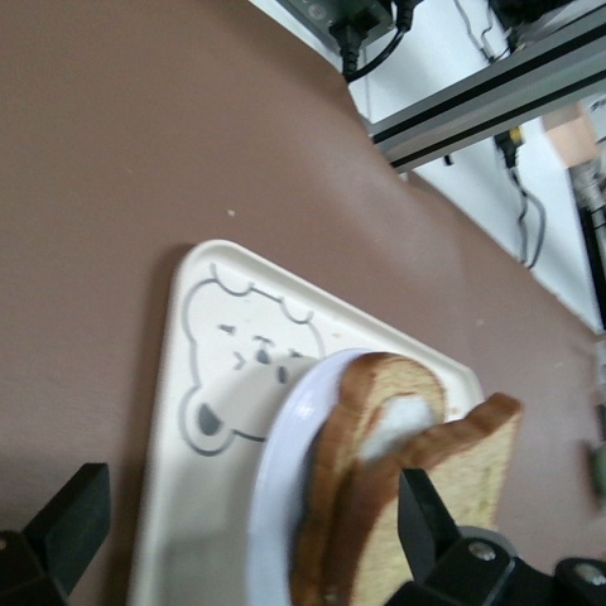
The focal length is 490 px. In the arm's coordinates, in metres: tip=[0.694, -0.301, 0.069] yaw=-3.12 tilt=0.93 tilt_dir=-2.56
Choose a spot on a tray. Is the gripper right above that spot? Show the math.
Tray: pixel (182, 505)
Where the gripper would land: (136, 493)
Gap right in the image ≈ 0.024 m
Gap up in the image ≈ -0.006 m
Image right, in the arm's axes = (cos(yaw), sin(yaw)) = (cos(-3.12), sin(-3.12)) = (-1.000, -0.022)
Image up, in the arm's axes = (-sin(yaw), cos(yaw)) = (0.022, -1.000)
Move = gap right * image right + gap up * image up = 0.024 * (-1.000, -0.022) + (-0.006) * (0.022, -1.000) = (-0.024, 0.005) m
Target = tip + move = (0.694, -0.301) + (-0.024, 0.005) = (0.670, -0.296) m
Distance to move = sqrt((-0.024)^2 + 0.005^2) = 0.025 m
Lined up (within 0.02 m)? 0.025 >= 0.02, so no
